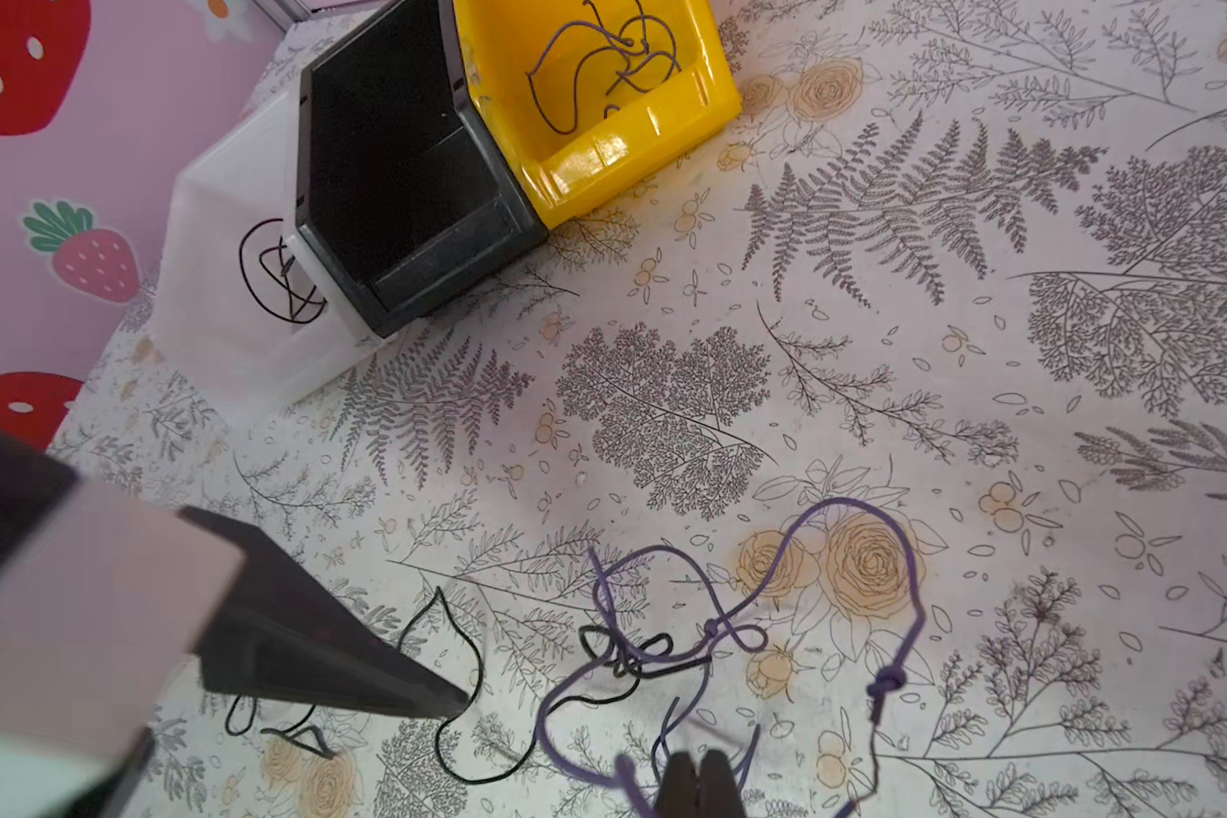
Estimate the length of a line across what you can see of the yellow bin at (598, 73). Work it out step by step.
Actual size ~ 12.4 cm
Edge pixels: (476, 106), (717, 30)
Size in pixels = sqrt((717 - 476)**2 + (106 - 30)**2) = 253 px
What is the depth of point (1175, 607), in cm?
18.4
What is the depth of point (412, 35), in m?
0.37
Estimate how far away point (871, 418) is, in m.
0.24
